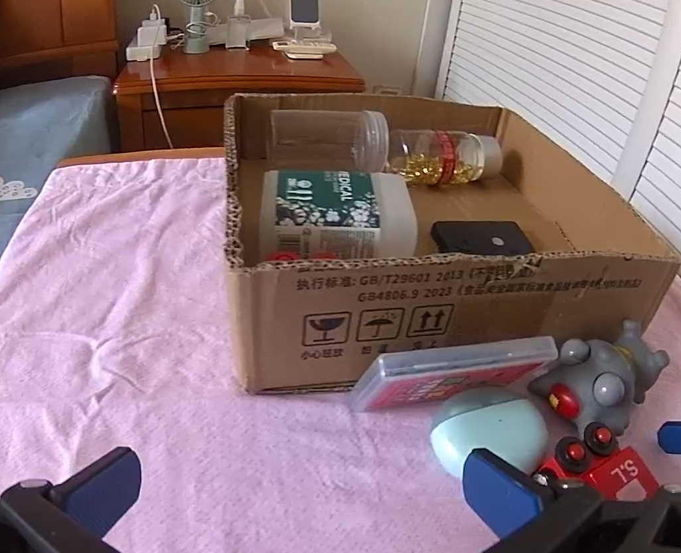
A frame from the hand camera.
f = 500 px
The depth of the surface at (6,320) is 24.9 cm.
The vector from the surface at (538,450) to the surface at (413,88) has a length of 132.2 cm.
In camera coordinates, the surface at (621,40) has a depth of 65.4 cm.
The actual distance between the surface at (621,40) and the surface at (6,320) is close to 88.5 cm.
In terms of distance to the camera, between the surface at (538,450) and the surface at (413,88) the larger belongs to the surface at (413,88).
